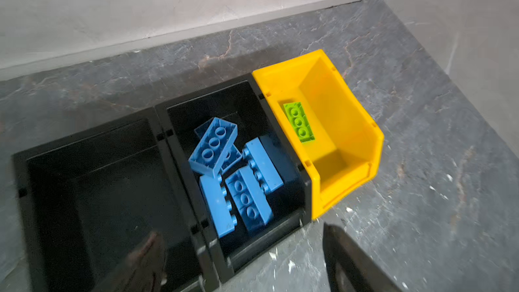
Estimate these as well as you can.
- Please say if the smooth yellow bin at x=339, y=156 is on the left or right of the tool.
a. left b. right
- b. right
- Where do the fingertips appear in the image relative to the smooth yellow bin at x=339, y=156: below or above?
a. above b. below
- b. below
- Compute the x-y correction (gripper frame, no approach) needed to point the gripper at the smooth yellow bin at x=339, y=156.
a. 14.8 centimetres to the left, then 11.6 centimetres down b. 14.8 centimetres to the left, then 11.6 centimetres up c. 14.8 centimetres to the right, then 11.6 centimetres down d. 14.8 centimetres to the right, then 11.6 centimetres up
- c. 14.8 centimetres to the right, then 11.6 centimetres down
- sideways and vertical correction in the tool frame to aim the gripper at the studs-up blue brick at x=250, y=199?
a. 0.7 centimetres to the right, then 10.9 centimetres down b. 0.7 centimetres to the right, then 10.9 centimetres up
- a. 0.7 centimetres to the right, then 10.9 centimetres down
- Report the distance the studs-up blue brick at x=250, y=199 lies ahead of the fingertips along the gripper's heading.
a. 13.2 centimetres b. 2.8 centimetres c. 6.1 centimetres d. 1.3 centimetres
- a. 13.2 centimetres
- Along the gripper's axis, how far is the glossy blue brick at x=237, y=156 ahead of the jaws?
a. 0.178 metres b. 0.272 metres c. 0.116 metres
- a. 0.178 metres
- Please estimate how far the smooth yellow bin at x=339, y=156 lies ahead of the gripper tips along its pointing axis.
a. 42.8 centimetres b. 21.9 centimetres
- b. 21.9 centimetres
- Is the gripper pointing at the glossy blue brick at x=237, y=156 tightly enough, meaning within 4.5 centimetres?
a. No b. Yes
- a. No
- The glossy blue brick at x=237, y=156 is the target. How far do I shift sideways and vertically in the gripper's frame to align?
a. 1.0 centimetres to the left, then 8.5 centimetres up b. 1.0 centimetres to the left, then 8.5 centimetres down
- b. 1.0 centimetres to the left, then 8.5 centimetres down
